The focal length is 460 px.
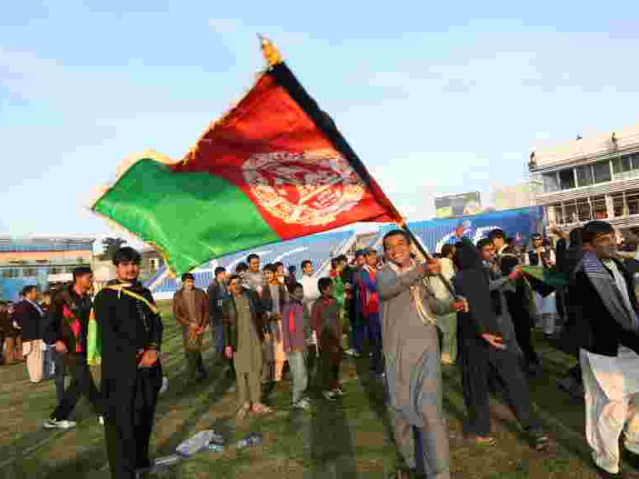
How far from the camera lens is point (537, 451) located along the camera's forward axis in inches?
154

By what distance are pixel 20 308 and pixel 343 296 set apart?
723cm

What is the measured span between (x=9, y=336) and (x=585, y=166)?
141ft

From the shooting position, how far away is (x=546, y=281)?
621cm

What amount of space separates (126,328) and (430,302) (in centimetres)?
256

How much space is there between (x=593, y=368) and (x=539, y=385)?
2702 millimetres

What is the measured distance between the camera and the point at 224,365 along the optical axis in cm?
988

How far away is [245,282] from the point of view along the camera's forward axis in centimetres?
816

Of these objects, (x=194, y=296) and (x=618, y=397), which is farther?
(x=194, y=296)

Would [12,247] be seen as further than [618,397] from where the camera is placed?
Yes

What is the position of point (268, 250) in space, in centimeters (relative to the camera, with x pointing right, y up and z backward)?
(-337, -74, -3119)

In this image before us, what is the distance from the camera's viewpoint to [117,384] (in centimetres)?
393

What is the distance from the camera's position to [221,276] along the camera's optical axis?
31.0ft

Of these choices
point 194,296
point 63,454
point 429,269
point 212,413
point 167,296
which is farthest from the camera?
point 167,296

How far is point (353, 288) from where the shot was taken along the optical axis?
9124 mm

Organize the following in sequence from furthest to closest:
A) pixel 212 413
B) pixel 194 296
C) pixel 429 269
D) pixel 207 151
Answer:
pixel 194 296
pixel 212 413
pixel 207 151
pixel 429 269

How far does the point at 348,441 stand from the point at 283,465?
0.76 metres

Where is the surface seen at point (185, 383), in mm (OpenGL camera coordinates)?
(-2442, -2639, -8530)

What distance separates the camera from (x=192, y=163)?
402cm

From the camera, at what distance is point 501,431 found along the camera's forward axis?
4.48 meters

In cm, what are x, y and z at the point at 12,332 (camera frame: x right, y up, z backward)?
(-899, -274, -1396)

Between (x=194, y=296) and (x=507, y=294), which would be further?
(x=194, y=296)

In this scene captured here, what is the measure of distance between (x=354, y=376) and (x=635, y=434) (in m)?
4.81
